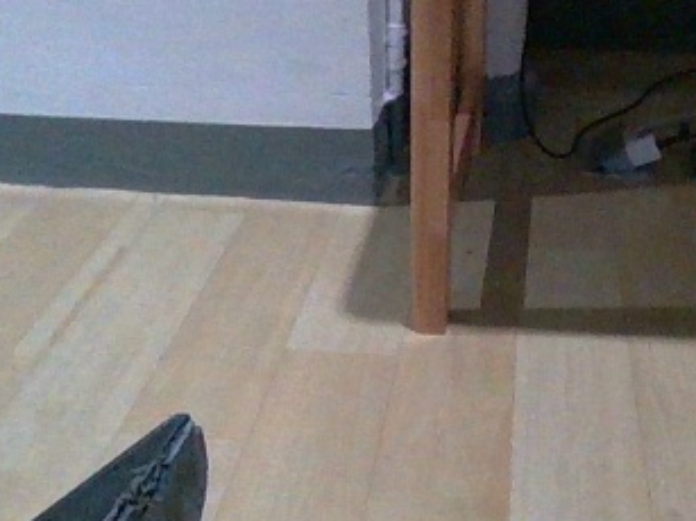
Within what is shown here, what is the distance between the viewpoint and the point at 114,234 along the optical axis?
1.202 metres

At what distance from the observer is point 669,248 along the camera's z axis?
1109 mm

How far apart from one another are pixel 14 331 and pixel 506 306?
532mm

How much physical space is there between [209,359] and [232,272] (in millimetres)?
168

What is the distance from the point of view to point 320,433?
0.858 m

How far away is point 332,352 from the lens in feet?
3.164

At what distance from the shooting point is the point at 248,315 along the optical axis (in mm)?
1030

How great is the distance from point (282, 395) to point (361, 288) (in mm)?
202

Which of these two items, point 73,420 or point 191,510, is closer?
point 191,510

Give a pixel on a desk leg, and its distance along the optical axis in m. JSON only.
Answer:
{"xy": [431, 50], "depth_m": 0.824}

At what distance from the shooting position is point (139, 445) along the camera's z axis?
0.095m

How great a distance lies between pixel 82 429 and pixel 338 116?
0.555 meters

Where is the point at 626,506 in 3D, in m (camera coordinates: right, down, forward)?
(0.239, 0.212, 0.750)

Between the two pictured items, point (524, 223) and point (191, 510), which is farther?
point (524, 223)

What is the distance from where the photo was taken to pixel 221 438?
86.1cm

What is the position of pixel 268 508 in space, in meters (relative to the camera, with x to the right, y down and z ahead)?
(-0.065, 0.210, 0.781)

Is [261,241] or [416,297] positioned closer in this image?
[416,297]

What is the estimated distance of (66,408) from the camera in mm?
908
